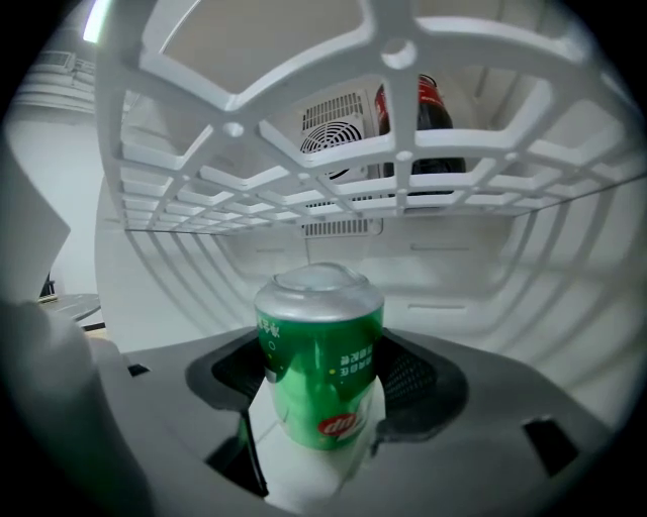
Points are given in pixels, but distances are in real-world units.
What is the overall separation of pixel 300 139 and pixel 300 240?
13.7cm

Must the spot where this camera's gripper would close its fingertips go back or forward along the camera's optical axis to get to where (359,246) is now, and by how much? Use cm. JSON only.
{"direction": "forward", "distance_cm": 4.6}

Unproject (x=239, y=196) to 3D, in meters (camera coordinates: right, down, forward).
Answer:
(-0.045, -0.031, 0.072)

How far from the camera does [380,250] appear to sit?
0.468 feet

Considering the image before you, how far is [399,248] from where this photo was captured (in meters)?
0.13

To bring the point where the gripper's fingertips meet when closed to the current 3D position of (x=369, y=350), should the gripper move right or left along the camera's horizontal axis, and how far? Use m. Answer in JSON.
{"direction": "right", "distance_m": 0.027}

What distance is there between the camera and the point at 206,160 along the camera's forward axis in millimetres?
38

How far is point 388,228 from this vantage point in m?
0.14

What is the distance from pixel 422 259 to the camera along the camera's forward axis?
0.405ft

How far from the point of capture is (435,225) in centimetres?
12.0

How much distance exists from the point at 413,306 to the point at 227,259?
26.1 centimetres

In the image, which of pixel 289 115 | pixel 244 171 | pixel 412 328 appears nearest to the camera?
pixel 412 328

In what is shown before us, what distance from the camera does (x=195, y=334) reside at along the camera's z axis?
0.16m

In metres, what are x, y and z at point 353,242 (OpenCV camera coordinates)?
(0.030, -0.013, 0.155)

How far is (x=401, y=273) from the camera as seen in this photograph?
13.2 centimetres

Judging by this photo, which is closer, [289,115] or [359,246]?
[359,246]

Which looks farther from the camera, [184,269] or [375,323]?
[184,269]

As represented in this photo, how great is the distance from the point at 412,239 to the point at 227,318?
278 mm

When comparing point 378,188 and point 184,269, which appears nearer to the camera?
point 378,188

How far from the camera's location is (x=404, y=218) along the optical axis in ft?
0.43

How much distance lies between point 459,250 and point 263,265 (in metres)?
0.23

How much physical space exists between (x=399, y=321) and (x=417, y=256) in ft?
0.21

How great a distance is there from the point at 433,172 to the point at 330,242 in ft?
0.38

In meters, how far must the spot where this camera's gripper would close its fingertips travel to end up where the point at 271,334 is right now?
0.05

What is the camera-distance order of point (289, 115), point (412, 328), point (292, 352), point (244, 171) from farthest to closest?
point (244, 171)
point (289, 115)
point (412, 328)
point (292, 352)

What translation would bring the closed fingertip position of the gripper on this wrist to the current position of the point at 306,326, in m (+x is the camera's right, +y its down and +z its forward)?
(0.000, -0.027, -0.054)

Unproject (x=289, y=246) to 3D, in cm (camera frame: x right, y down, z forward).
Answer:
(-4.5, -1.0, 19.2)
